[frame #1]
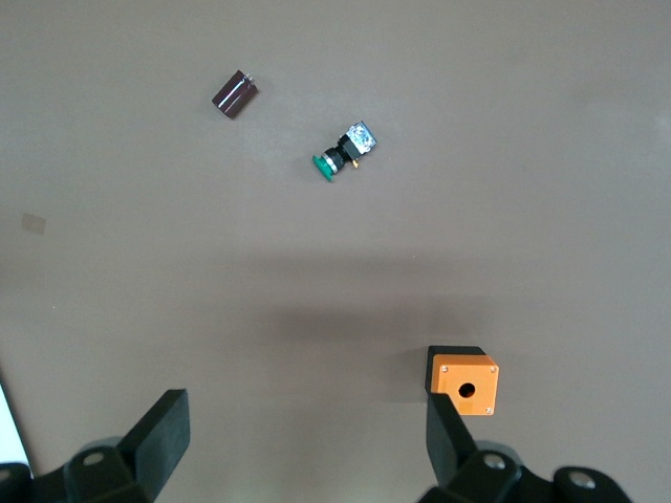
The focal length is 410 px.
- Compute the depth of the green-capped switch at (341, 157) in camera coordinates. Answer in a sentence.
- Seen from the camera, the green-capped switch at (341, 157) lies at a depth of 509 millimetres.
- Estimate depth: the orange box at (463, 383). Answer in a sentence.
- The z-distance from the camera to the orange box at (463, 383) is 527 millimetres.
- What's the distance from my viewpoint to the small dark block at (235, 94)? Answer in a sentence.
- From where the picture was taken, the small dark block at (235, 94) is about 491 millimetres away.
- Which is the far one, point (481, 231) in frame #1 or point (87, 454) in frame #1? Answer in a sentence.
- Out of point (481, 231) in frame #1 and point (87, 454) in frame #1, the one further from the camera is point (481, 231) in frame #1.
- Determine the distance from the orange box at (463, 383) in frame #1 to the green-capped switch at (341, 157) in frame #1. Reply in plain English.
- Straight-line distance, the orange box at (463, 383) in frame #1 to the green-capped switch at (341, 157) in frame #1: 332 millimetres.
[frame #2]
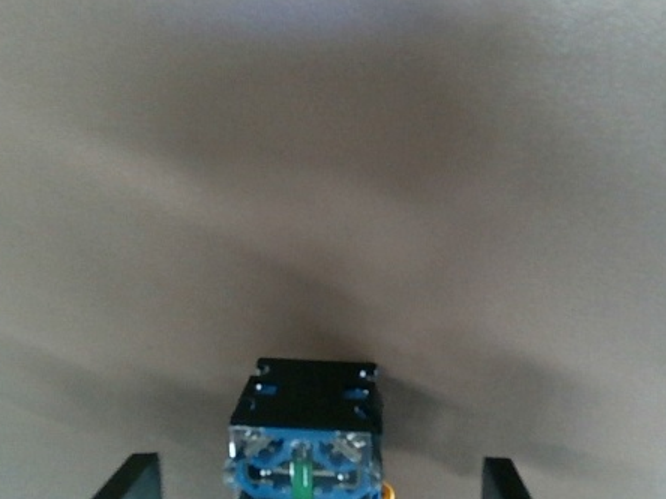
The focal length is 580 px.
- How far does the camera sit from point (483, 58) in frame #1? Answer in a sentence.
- From where the picture was taken, point (483, 58) in frame #1 is about 510 millimetres away.
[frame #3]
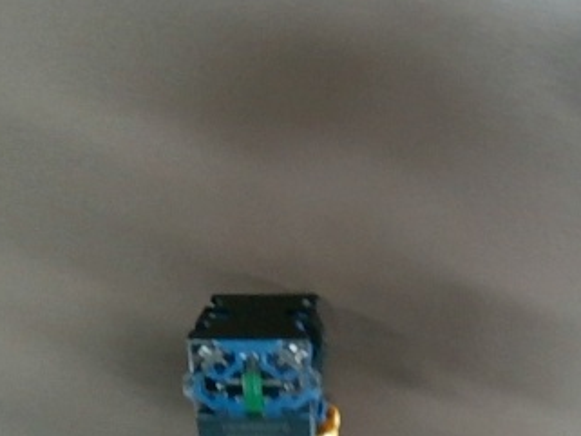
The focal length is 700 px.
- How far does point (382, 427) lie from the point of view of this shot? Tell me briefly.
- Point (382, 427) sits 222 millimetres from the camera.
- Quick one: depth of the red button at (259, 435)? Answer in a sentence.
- The range from the camera to the red button at (259, 435) is 196 millimetres.
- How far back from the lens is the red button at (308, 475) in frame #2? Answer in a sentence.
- The range from the camera to the red button at (308, 475) in frame #2 is 137 millimetres.
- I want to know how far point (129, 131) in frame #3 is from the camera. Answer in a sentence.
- The camera is separated from point (129, 131) in frame #3 by 200 millimetres.
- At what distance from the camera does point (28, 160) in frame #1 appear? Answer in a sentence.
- In camera coordinates, point (28, 160) in frame #1 has a depth of 522 millimetres.
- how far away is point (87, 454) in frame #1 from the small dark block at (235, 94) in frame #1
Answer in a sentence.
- Between the small dark block at (235, 94) in frame #1 and point (87, 454) in frame #1, the distance is 459 millimetres.
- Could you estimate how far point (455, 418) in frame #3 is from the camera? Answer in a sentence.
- The z-distance from the camera to point (455, 418) in frame #3 is 217 millimetres.
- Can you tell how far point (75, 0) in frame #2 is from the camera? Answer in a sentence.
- The distance between the lens and point (75, 0) in frame #2 is 127 millimetres.
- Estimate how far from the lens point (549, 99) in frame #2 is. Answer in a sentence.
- Along the camera's viewing axis, point (549, 99) in frame #2 is 122 millimetres out.
